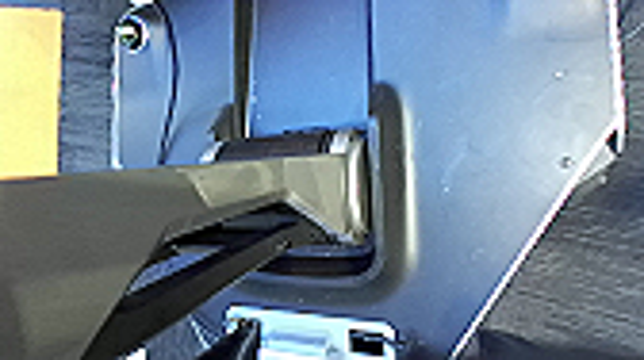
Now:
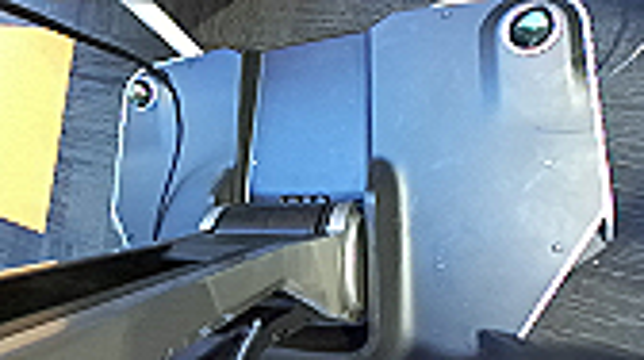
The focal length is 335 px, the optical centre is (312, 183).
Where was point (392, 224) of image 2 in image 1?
[396, 150]
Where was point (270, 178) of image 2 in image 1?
[270, 114]
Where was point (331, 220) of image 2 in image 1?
[331, 147]
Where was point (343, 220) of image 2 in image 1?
[343, 146]
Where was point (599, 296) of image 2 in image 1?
[605, 225]
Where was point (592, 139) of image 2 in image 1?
[607, 47]
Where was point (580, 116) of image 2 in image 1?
[595, 22]
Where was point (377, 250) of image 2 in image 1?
[381, 175]
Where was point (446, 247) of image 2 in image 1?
[451, 169]
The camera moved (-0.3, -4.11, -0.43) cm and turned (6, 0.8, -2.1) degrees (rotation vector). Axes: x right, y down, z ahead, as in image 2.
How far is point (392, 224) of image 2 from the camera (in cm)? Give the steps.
Same point in image 1: (396, 150)
Lens distortion: small
Without the rotation = (396, 150) rotated by (-6, -0.8, 2.1) degrees = (391, 188)
Shift in y = 188 - 224 = -36 px
Pixels from centre = 188 - 183 = 5 px
Depth = (focal length * move down - pixels from centre * move ahead) / shift = (335 * (-4.11) - 5 * (-0.43)) / (-36) = (-1376.85 - (-2.15)) / (-36) = -1374.7 / (-36) = 38.2 cm
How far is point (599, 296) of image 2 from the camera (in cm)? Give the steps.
Same point in image 1: (605, 225)
Lens distortion: small
Without the rotation = (605, 225) rotated by (-6, -0.8, 2.1) degrees = (600, 271)
Shift in y = 271 - 296 = -25 px
Pixels from centre = 271 - 183 = 88 px
Depth = (focal length * move down - pixels from centre * move ahead) / shift = (335 * (-4.11) - 88 * (-0.43)) / (-25) = (-1376.85 - (-37.84)) / (-25) = -1339.01 / (-25) = 53.6 cm
